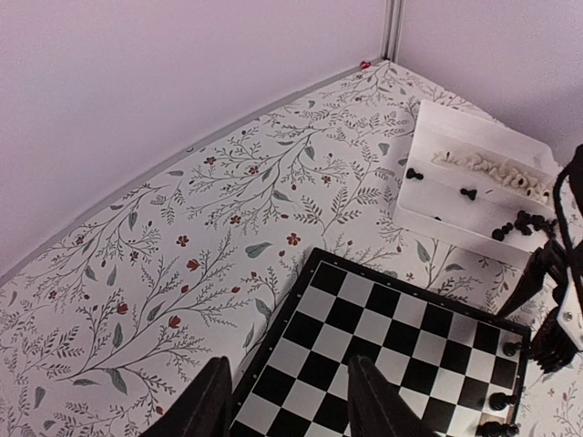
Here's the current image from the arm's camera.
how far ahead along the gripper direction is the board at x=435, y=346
around 12.7 centimeters
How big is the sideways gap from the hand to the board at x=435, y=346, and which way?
right 14.8 centimeters
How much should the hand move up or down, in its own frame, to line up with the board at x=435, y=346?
down 15.1 centimeters
